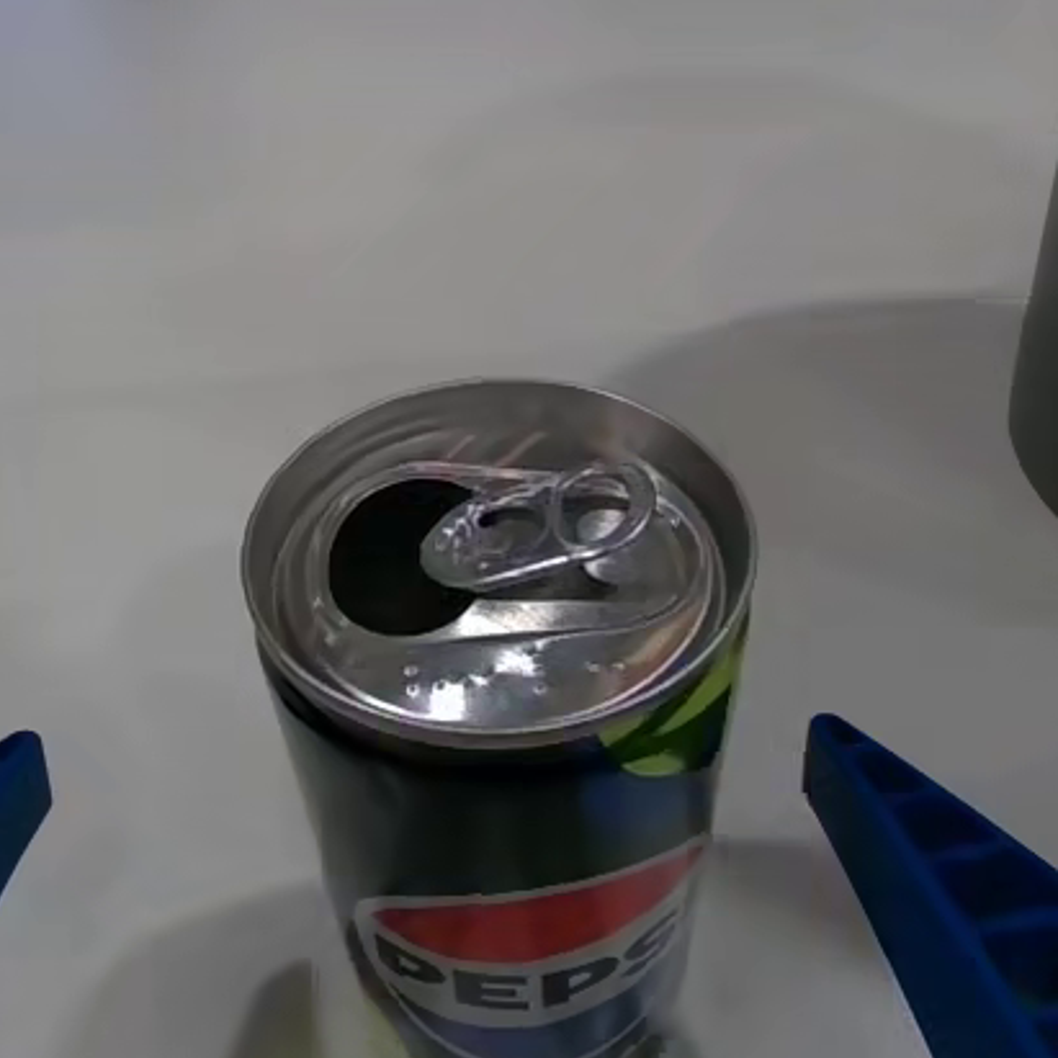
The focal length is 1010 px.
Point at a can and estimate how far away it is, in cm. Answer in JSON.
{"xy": [500, 747], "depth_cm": 8.7}
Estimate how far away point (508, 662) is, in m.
0.093
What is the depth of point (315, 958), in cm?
17.5
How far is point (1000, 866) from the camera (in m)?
0.109
